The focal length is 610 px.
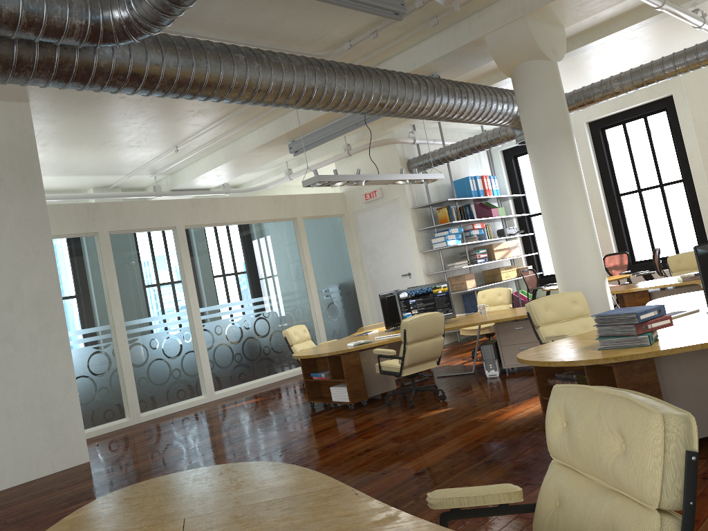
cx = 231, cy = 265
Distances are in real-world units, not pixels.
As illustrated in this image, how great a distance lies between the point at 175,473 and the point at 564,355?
2885 millimetres

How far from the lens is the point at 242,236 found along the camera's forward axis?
37.7 feet

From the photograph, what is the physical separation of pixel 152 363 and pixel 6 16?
694cm

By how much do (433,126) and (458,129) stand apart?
1.04 m

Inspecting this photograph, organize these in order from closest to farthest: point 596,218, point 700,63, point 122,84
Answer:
1. point 122,84
2. point 700,63
3. point 596,218

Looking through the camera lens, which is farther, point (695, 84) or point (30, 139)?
point (695, 84)

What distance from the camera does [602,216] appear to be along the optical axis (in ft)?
42.1

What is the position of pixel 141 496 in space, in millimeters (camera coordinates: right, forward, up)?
(-396, 2696, -1017)

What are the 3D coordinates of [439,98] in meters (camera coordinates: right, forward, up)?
(2.49, 7.34, 2.00)

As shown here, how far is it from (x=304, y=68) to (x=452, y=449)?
3.68m

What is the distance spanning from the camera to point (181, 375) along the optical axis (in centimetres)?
1016

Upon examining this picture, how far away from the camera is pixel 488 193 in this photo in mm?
13022

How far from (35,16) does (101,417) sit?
669 cm

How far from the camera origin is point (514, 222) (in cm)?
1430

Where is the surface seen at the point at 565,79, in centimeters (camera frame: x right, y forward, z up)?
(605, 1112, 338)

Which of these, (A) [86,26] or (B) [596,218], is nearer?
(A) [86,26]

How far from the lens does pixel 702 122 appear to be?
36.7ft

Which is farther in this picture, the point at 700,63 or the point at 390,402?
the point at 700,63

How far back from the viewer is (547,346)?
15.5 ft

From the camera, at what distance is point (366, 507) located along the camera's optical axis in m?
2.06

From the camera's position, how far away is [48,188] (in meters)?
12.0

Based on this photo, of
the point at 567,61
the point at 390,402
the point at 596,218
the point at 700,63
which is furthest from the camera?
the point at 596,218

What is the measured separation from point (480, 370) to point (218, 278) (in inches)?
182
